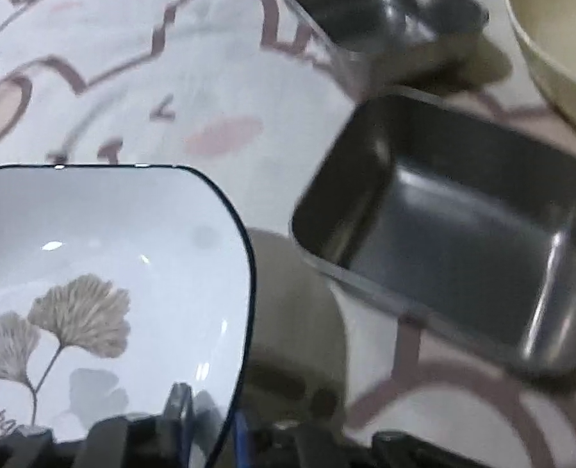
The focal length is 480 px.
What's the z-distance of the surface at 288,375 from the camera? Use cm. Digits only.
21.3
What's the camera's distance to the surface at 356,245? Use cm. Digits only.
23.9
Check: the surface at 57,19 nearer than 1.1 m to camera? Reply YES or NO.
YES
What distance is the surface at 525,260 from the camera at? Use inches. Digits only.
8.7
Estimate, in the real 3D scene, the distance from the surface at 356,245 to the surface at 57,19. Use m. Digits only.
0.406
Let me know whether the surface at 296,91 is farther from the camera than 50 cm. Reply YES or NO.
NO
